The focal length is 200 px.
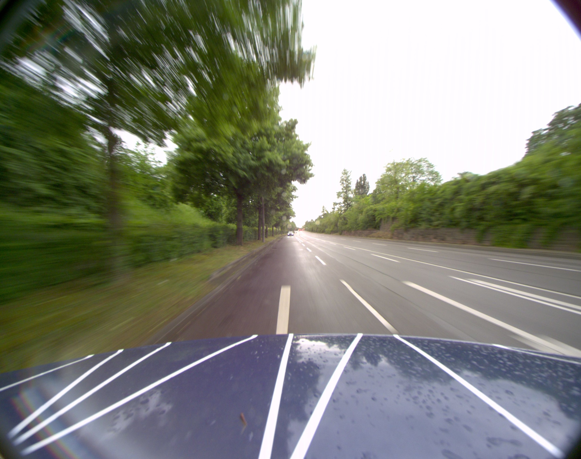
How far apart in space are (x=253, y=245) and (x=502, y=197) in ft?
56.2

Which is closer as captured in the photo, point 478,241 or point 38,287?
point 38,287

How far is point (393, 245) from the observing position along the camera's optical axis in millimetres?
18937

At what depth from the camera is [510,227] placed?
12.1 meters

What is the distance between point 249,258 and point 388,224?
2254cm

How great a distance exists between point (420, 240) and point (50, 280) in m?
23.1

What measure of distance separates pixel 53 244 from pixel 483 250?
61.1ft

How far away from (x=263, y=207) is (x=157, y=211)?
30.6ft

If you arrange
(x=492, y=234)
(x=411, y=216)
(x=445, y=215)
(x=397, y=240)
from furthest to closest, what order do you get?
(x=397, y=240), (x=411, y=216), (x=445, y=215), (x=492, y=234)

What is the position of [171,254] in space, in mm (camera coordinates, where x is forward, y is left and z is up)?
(6882, 4064, -778)

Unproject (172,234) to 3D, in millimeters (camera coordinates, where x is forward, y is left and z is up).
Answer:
(7387, 4330, -85)

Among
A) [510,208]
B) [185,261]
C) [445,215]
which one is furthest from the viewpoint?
[445,215]

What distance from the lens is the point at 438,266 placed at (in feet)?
28.5

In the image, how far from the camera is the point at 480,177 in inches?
547

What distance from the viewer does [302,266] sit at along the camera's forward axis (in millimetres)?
9644

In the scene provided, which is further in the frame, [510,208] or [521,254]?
[510,208]

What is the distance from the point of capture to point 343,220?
46.4 meters

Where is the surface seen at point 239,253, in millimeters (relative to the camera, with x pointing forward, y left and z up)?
(11858, 3025, -1261)

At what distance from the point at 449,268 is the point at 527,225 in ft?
25.5

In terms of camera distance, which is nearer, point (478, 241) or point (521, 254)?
point (521, 254)

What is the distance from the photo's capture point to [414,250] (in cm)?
1470

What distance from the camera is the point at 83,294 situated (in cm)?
383

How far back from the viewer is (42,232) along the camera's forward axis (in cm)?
617
